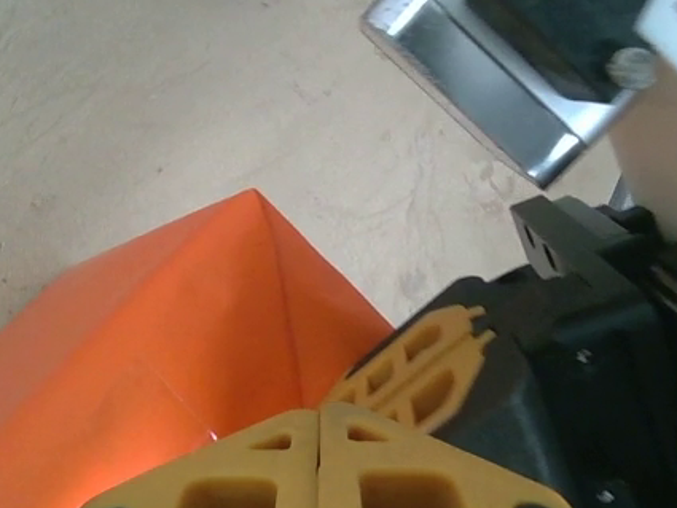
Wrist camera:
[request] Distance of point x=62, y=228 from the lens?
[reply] 26.2 centimetres
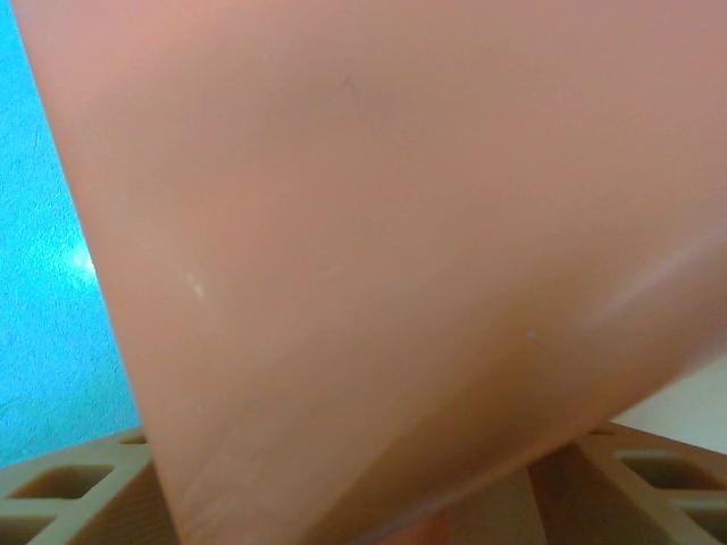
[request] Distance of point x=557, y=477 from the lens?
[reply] 8.0 centimetres
